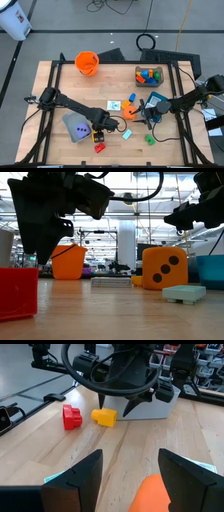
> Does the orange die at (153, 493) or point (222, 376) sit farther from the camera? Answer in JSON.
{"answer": "point (222, 376)"}
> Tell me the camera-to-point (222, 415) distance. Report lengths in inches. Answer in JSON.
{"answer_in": 19.1}
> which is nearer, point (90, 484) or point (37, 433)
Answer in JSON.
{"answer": "point (90, 484)"}
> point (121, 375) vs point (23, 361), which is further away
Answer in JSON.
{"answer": "point (23, 361)"}
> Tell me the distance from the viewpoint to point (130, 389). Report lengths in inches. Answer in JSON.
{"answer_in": 7.8}
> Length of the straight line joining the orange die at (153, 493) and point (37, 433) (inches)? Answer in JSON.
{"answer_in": 10.5}
